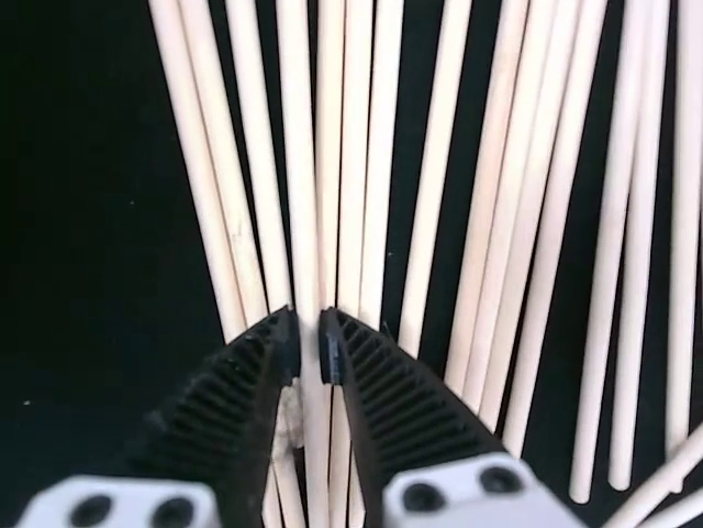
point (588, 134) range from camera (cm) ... 12.5
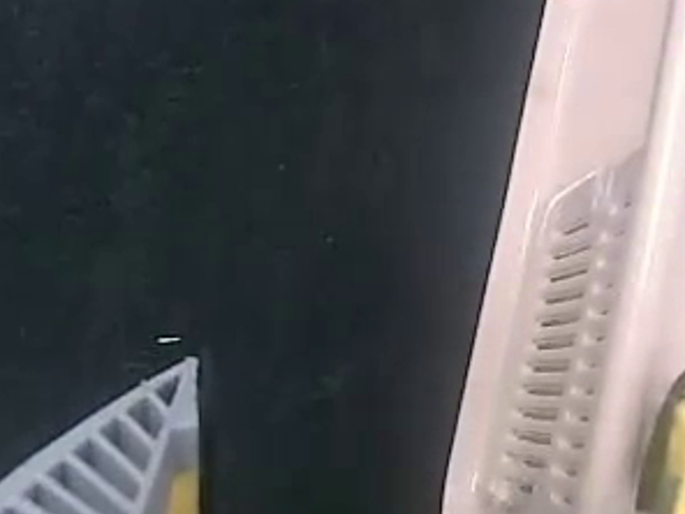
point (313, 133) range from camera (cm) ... 19.5
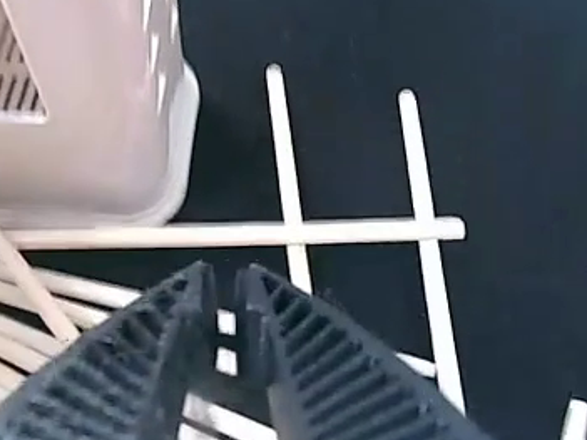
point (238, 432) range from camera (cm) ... 20.1
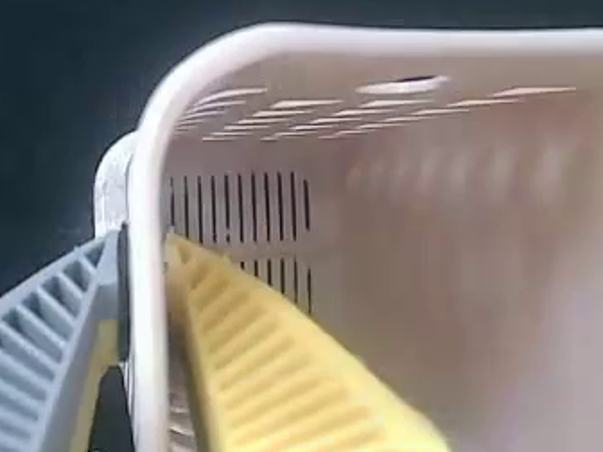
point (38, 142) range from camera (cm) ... 29.1
